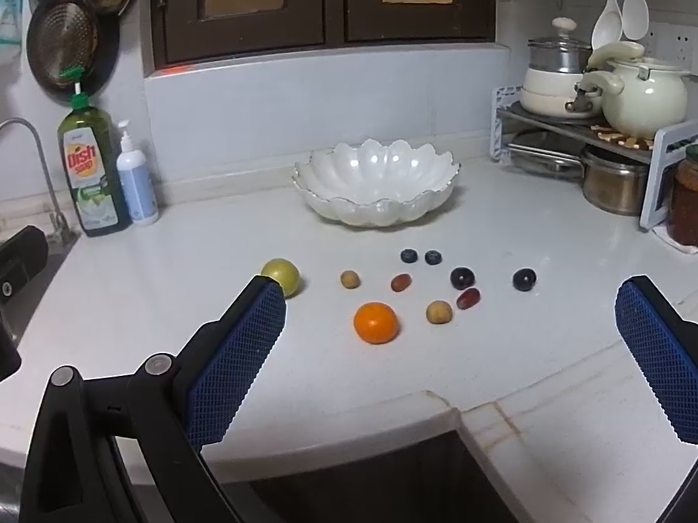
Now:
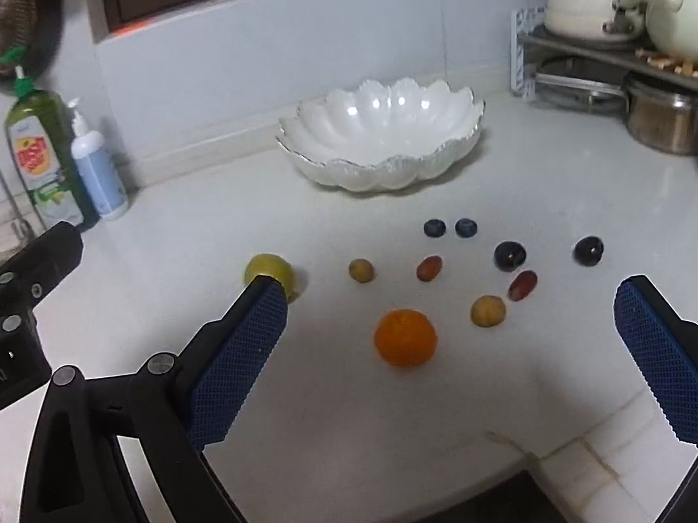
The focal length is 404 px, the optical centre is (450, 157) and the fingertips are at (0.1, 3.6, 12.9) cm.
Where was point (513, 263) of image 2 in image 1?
[464, 283]
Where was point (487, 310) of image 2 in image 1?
[436, 311]
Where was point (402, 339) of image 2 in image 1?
[372, 323]
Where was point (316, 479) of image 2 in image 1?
[292, 412]
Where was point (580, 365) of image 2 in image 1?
[502, 356]
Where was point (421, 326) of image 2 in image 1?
[388, 315]
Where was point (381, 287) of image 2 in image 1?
[362, 292]
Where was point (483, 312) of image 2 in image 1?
[433, 312]
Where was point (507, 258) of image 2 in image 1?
[459, 279]
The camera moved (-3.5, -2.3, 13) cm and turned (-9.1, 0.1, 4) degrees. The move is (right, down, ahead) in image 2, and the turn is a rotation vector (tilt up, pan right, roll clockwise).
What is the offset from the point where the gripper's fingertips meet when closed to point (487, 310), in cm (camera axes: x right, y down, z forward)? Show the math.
In image 1: (436, 311)
Lens distortion: small
Corrected for the turn = (436, 311) rotated by (9.1, -0.1, -4) degrees = (444, 242)
Parallax in y = 242 - 310 = -68 px
Pixels from centre = 242 - 157 = 85 px
Depth = (focal length · move down - pixels from centre · move ahead) / parallax = (404 · (-2.3) - 85 · 13) / (-68) = (-929.2 - 1105) / (-68) = -2034.2 / (-68) = 29.9 cm
Right of the camera ≈ 2.9 cm
Down from the camera ≈ 12.0 cm
Offset = (right, down, depth) - fingertips = (2.9, 12.0, 29.9) - (0.1, 3.6, 12.9) = (2.8, 8.4, 17.0) cm
Between the fingers? no
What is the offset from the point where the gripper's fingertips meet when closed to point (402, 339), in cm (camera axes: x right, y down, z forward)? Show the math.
In image 1: (372, 323)
Lens distortion: large, but it mostly cancels out here
Corrected for the turn = (372, 323) rotated by (9.1, -0.1, -4) degrees = (384, 257)
Parallax in y = 257 - 339 = -82 px
Pixels from centre = 257 - 157 = 100 px
Depth = (focal length · move down - pixels from centre · move ahead) / parallax = (404 · (-2.3) - 100 · 13) / (-82) = (-929.2 - 1300) / (-82) = -2229.2 / (-82) = 27.2 cm
Right of the camera ≈ -3.5 cm
Down from the camera ≈ 13.3 cm
Offset = (right, down, depth) - fingertips = (-3.5, 13.3, 27.2) - (0.1, 3.6, 12.9) = (-3.6, 9.7, 14.3) cm
Between the fingers? no
